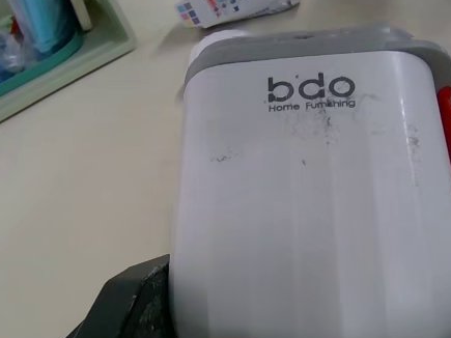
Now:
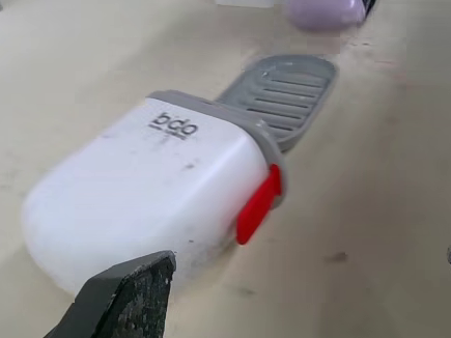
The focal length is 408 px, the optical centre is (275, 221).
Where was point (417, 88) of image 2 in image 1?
out of view
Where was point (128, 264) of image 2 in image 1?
on the gripper
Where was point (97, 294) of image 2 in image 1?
on the gripper
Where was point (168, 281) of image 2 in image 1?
on the gripper
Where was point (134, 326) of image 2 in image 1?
on the gripper
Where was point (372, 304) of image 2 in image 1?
out of view
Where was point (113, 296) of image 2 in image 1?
on the gripper
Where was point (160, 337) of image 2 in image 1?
on the gripper
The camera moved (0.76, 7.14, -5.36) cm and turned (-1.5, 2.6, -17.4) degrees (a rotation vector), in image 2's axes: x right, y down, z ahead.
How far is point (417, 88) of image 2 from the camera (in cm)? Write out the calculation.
Match in image 1: out of view, so can't triangulate
Depth by eye ≈ 21.9 cm
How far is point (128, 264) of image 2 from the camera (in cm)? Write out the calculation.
Match in image 1: it moves with the camera, so can't triangulate
Depth by eye ≈ 8.8 cm
